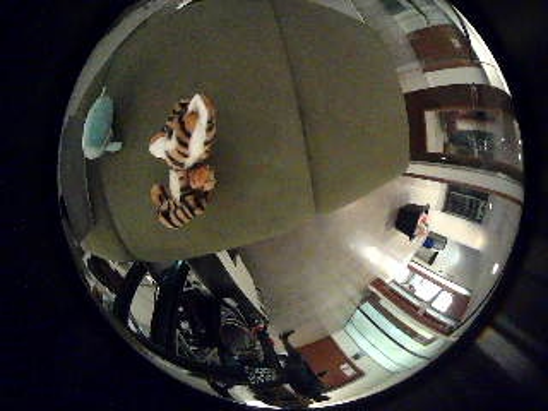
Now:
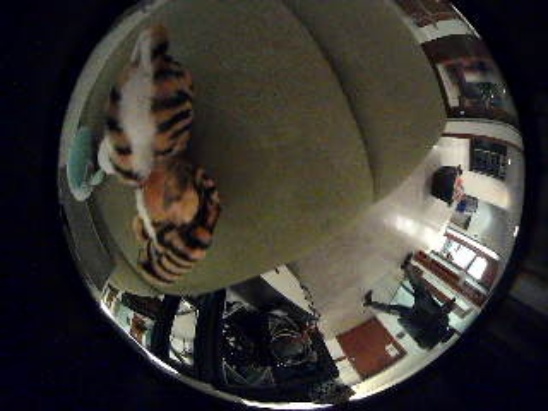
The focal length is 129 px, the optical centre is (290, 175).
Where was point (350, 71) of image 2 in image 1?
[314, 124]
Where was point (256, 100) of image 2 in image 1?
[247, 135]
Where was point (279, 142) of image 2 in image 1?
[255, 164]
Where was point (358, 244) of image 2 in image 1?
[316, 260]
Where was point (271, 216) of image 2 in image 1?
[240, 207]
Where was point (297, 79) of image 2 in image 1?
[275, 127]
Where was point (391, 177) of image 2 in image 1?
[331, 201]
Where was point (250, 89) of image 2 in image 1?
[246, 128]
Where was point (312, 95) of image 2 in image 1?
[282, 138]
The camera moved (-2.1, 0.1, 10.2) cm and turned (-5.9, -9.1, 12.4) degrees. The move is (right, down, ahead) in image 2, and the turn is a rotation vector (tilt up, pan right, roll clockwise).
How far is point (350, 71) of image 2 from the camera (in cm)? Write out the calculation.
Same point in image 1: (314, 124)
Lens distortion: too large to triangulate
Estimated depth ≈ 14.4 cm
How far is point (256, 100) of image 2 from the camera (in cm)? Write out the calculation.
Same point in image 1: (247, 135)
Lens distortion: too large to triangulate
Estimated depth ≈ 12.8 cm
